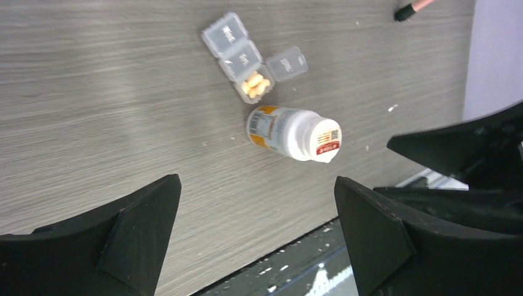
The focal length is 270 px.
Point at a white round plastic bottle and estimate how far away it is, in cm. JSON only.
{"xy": [291, 132], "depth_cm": 24.6}
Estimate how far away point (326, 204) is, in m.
0.418
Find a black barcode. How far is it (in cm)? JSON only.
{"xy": [253, 126], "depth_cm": 29.9}
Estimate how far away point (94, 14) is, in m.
0.216
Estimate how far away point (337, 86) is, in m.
0.382
